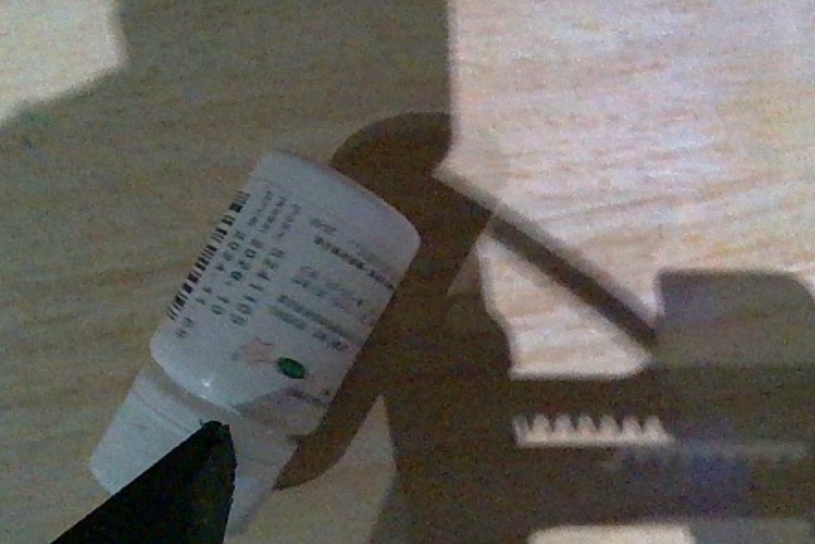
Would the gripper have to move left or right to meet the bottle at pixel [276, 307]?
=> left
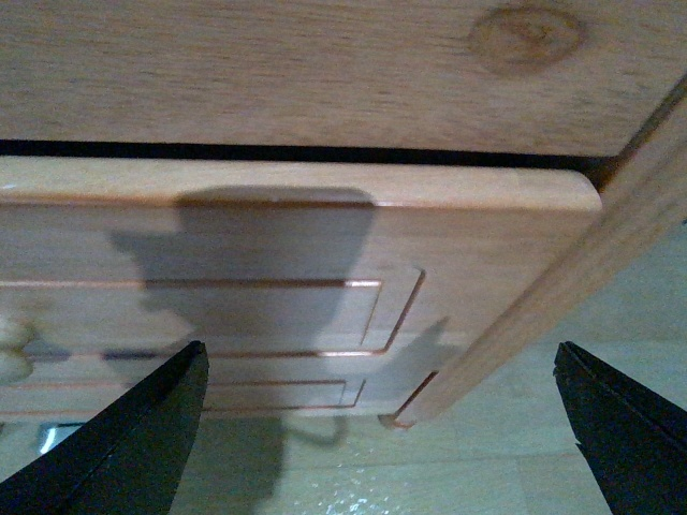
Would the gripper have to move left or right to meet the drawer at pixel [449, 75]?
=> right
